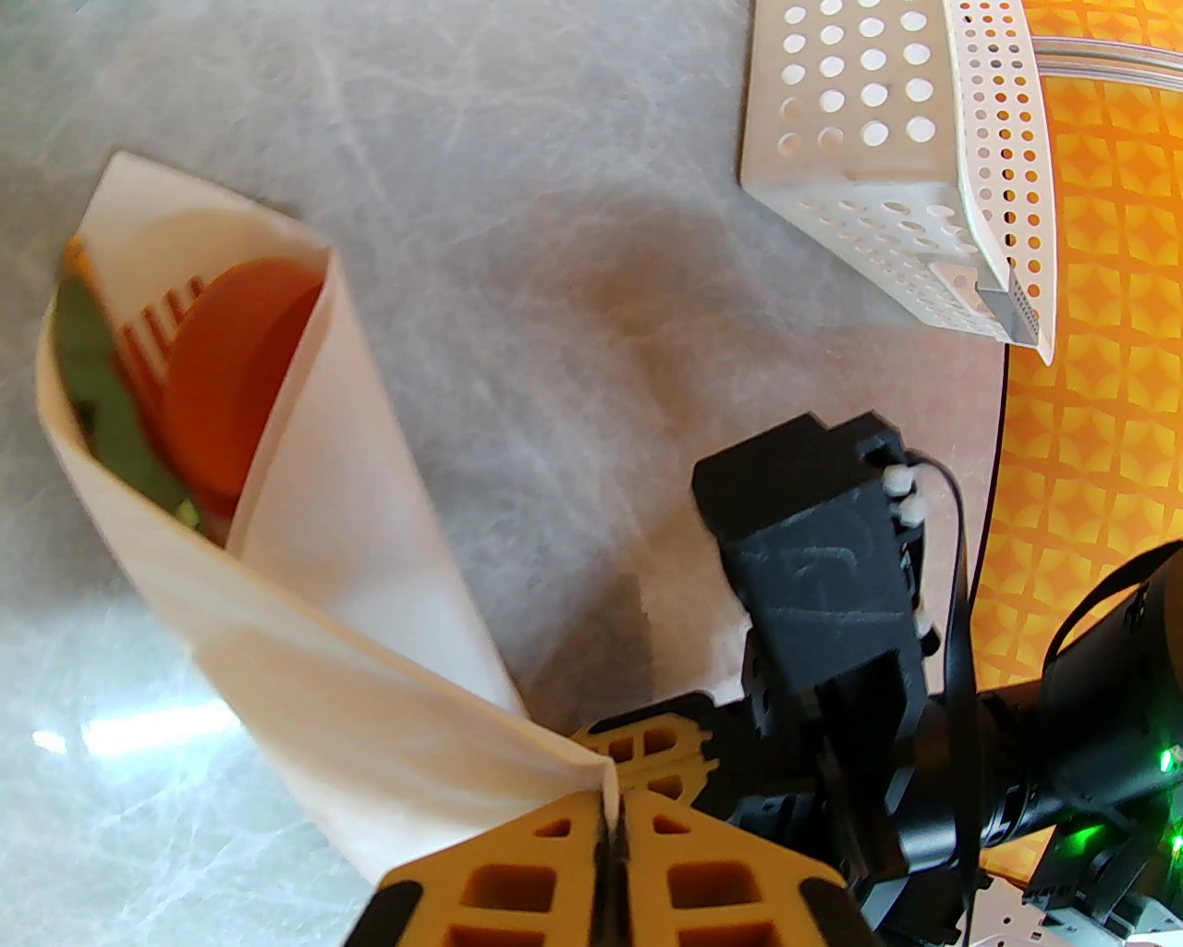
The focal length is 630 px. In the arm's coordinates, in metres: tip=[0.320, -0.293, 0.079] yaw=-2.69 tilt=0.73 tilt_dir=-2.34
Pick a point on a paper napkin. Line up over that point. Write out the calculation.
Paper napkin: at (368, 574)
Going straight down, the gripper lands at: (416, 664)
Offset right in the image ≈ -0.008 m
Offset up in the image ≈ 0.022 m
Image right, in the arm's axes = (cos(yaw), sin(yaw)) = (cos(-2.69), sin(-2.69)) = (-0.900, -0.436)
Image up, in the arm's axes = (-sin(yaw), cos(yaw)) = (0.436, -0.900)
Move = offset right × image right + offset up × image up = -0.008 × (-0.900, -0.436) + 0.022 × (0.436, -0.900) = (0.017, -0.016) m
Target = tip + move = (0.320, -0.293) + (0.017, -0.016) = (0.337, -0.309) m
Length of the move = √(0.017² + (-0.016)²) = 0.023 m
Lined up to begin with (within 0.02 m)? 0.023 ≥ 0.02, so no
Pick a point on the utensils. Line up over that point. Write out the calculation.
Utensils: at (218, 397)
Going straight down, the gripper lands at: (416, 664)
Offset right in the image ≈ -0.034 m
Offset up in the image ≈ 0.060 m
Image right, in the arm's axes = (cos(yaw), sin(yaw)) = (cos(-2.69), sin(-2.69)) = (-0.900, -0.436)
Image up, in the arm's axes = (-sin(yaw), cos(yaw)) = (0.436, -0.900)
Move = offset right × image right + offset up × image up = -0.034 × (-0.900, -0.436) + 0.060 × (0.436, -0.900) = (0.057, -0.039) m
Target = tip + move = (0.320, -0.293) + (0.057, -0.039) = (0.377, -0.332) m
Length of the move = √(0.057² + (-0.039)²) = 0.069 m
Lined up to begin with (within 0.02 m)? 0.069 ≥ 0.02, so no
